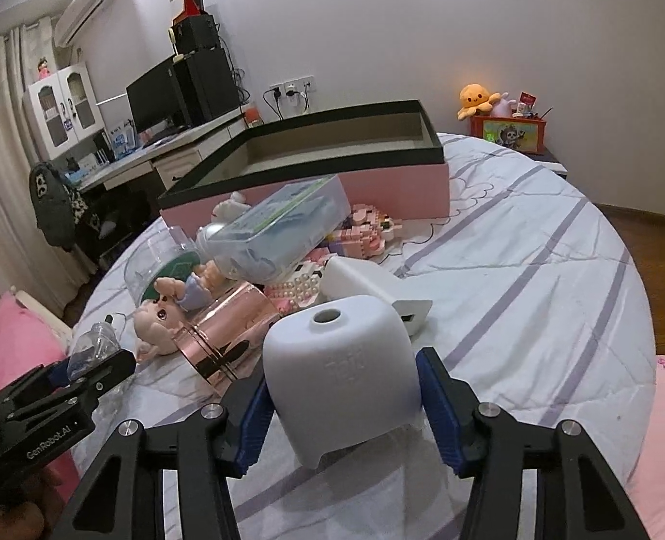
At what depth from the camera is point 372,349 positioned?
0.08m

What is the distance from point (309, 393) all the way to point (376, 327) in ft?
0.09

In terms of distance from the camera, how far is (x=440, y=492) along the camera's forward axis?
0.09 m

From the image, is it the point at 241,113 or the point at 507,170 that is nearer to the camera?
the point at 507,170

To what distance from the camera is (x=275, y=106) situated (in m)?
1.41

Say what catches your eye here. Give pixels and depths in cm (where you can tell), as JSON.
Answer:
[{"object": "clear plastic case", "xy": [286, 223]}, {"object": "white block", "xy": [369, 281], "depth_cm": 14.6}, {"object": "round bed", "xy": [523, 286], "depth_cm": 15.6}]

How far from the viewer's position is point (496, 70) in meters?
0.99

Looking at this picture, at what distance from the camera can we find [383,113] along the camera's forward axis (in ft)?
1.27

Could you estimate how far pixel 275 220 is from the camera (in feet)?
0.55

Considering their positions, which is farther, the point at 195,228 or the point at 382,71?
the point at 382,71

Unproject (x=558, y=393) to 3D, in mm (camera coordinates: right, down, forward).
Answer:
(105, 57, 101)

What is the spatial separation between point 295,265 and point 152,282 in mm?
103

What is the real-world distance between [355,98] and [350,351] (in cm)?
150.2

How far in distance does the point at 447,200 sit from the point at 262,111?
1.55 meters

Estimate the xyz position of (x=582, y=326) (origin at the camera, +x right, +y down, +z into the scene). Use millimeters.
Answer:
(139, 31, 120)

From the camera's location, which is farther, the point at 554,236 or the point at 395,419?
the point at 554,236

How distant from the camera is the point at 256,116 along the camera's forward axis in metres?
1.37

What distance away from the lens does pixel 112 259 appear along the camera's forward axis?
171.9 cm
